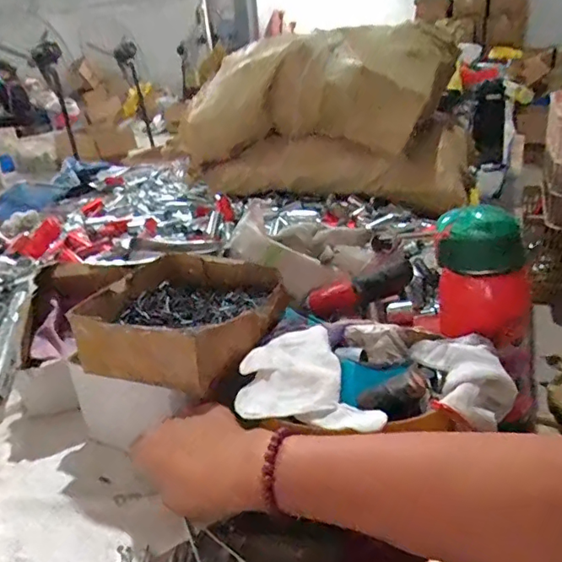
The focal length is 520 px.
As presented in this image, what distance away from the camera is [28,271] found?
0.76m

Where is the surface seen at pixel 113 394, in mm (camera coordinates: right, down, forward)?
(-175, 119, 547)

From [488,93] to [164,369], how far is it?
1322 millimetres

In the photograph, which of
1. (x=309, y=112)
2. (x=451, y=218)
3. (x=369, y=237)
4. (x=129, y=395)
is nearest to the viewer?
(x=451, y=218)

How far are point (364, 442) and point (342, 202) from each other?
0.84 metres

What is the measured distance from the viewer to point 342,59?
1.01 meters

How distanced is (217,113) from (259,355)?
0.88 metres

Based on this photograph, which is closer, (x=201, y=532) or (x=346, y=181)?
(x=201, y=532)

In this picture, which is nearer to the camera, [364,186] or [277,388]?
[277,388]

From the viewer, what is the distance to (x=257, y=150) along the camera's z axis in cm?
122.8

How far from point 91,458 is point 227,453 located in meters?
0.23

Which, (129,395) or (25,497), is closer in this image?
(25,497)

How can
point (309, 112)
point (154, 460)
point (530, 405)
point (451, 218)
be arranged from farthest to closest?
1. point (530, 405)
2. point (309, 112)
3. point (451, 218)
4. point (154, 460)

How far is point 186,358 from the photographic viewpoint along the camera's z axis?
0.44m

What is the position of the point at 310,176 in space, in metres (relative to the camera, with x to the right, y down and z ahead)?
(0.071, -0.246, 1.236)

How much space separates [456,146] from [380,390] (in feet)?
2.62

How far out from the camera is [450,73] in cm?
116.9

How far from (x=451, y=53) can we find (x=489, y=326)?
0.77 m

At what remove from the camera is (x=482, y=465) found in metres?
0.31

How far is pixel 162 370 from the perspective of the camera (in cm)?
45.2

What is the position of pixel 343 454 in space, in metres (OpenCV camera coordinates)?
(0.042, 0.115, 0.347)

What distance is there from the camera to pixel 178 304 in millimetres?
574

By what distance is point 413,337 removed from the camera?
1.634 ft
